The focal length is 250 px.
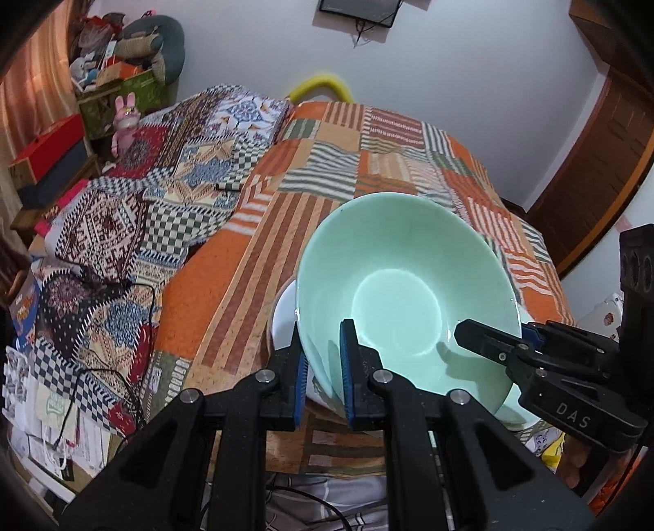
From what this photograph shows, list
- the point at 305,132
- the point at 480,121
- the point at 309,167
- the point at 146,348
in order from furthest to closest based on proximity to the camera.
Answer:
the point at 480,121 → the point at 305,132 → the point at 309,167 → the point at 146,348

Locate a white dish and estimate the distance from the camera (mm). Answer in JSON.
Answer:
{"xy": [282, 314], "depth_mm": 187}

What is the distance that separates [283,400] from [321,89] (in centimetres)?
153.4

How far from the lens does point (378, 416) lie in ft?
0.207

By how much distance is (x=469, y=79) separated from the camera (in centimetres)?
106.6

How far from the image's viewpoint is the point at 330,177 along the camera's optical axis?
1.365 feet

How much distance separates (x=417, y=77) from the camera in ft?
3.662

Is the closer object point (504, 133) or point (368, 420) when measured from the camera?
point (368, 420)

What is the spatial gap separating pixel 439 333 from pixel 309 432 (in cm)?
13.4

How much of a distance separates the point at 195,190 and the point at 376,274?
1.477 feet

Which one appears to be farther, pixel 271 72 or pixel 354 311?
pixel 271 72

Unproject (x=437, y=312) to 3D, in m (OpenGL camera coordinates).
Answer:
(0.077, -0.034, -0.162)

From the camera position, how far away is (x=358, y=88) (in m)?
1.200

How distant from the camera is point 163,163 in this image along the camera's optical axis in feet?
1.722

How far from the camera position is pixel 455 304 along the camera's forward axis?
0.522 ft

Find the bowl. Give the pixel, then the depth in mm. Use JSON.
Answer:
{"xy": [403, 294], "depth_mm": 163}

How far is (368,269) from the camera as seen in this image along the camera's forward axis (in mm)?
160

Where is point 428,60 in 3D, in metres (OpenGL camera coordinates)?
(0.587, 1.188, -1.014)

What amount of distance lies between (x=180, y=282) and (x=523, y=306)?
475 millimetres
